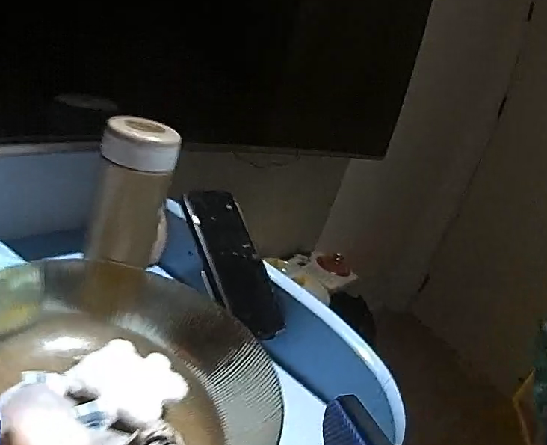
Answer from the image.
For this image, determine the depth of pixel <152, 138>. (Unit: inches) around 15.1in
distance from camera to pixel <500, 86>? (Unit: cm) around 211.9cm
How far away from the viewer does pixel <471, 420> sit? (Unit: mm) around 1923mm
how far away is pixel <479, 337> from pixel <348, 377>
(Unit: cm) around 221.0cm
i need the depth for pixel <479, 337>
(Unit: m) around 2.325m
